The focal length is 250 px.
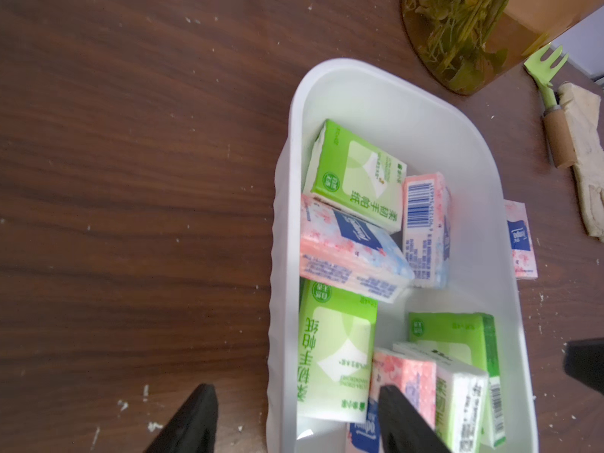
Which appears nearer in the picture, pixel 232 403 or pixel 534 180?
pixel 232 403

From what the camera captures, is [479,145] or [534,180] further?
[534,180]

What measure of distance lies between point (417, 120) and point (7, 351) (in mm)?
255

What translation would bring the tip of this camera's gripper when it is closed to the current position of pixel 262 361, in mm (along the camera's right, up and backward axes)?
(-26, -22, -63)

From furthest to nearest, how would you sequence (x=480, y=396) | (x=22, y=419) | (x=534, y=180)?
(x=534, y=180) → (x=480, y=396) → (x=22, y=419)

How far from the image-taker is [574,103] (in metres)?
0.430

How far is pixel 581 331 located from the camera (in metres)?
0.326

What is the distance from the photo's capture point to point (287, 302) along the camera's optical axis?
10.4 centimetres

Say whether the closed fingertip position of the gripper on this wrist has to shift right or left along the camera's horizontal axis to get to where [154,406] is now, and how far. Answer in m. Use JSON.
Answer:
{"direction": "left", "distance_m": 0.078}

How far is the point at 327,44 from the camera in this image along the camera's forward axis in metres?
0.242

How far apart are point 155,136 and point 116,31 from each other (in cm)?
6.6

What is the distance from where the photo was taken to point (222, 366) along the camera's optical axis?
144mm

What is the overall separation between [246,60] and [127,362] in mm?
202

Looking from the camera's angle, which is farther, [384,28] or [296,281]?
[384,28]

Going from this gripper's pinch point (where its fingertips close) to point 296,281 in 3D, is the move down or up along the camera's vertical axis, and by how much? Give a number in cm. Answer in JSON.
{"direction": "up", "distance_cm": 3.5}

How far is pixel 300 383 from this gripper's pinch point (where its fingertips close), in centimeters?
4.5

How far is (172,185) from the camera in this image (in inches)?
6.19

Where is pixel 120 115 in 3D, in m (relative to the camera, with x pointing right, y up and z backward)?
(-0.107, 0.060, -0.155)

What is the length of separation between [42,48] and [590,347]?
311 millimetres

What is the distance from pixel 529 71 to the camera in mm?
405

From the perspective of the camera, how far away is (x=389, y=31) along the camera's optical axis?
0.286 metres

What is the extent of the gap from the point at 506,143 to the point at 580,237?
194mm

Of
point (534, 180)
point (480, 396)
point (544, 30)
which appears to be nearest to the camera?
point (480, 396)

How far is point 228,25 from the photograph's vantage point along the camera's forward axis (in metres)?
0.201

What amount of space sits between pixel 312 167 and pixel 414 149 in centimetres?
8.6

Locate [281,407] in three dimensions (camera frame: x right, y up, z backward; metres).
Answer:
(-0.008, -0.068, -0.097)

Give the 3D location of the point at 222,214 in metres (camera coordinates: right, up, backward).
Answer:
(-0.051, 0.006, -0.165)
